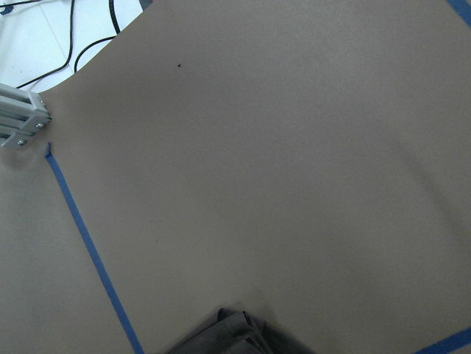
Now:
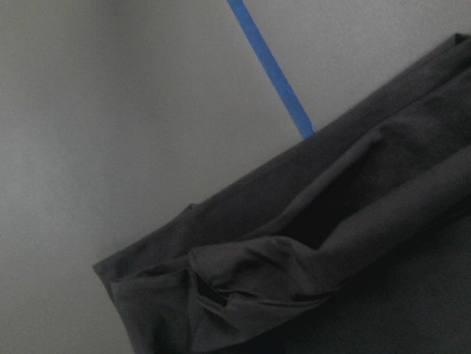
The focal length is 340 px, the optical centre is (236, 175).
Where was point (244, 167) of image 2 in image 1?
out of view
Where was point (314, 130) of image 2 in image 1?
out of view
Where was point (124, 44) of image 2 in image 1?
[27, 270]
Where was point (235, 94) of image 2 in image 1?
[99, 322]
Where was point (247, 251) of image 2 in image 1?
out of view
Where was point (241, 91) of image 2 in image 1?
[103, 321]
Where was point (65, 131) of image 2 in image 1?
out of view
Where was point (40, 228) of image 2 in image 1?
out of view
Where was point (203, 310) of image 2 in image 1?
out of view
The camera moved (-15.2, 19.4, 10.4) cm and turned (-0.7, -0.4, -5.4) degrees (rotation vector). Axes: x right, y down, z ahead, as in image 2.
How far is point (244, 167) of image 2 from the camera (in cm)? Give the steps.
Match in image 1: out of view, so can't triangulate
Estimated depth: about 24.3 cm
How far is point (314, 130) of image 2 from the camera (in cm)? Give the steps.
Match in image 1: out of view, so can't triangulate
Estimated depth: about 22.9 cm
